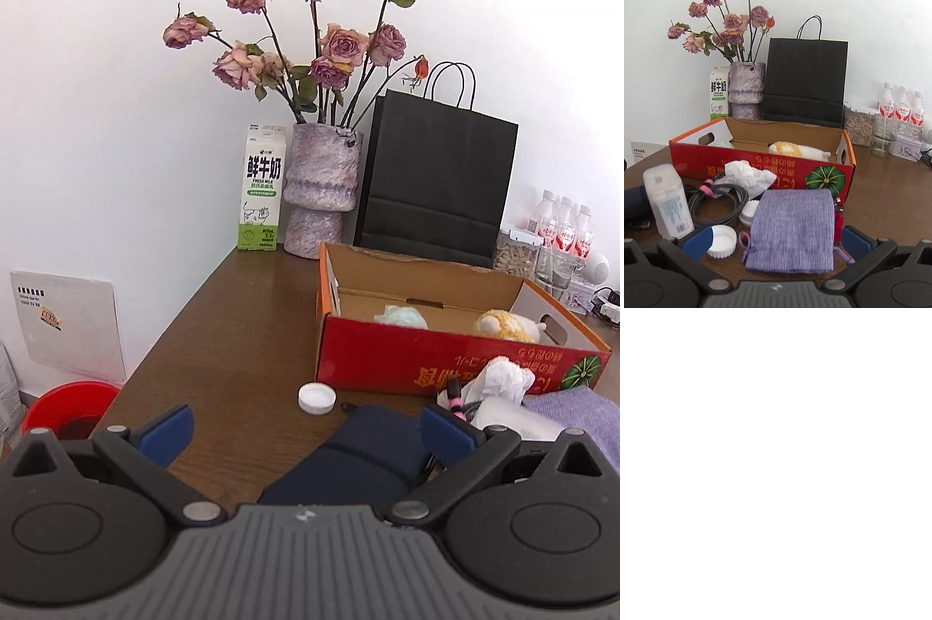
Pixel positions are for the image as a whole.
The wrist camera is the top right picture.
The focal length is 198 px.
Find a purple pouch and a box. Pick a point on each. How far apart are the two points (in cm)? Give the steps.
Purple pouch: pixel (793, 230), depth ~ 21.6 cm
Box: pixel (742, 153), depth ~ 29.7 cm
Offset in the image plane ~ 12.0 cm
Depth offset = 29.7 - 21.6 = 8.1 cm
Total distance = sqrt(offset in the image plane**2 + depth offset**2) = sqrt(12.0**2 + 8.1**2) = 14.5 cm
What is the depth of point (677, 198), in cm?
18.2
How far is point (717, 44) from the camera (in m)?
0.568
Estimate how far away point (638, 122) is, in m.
0.957
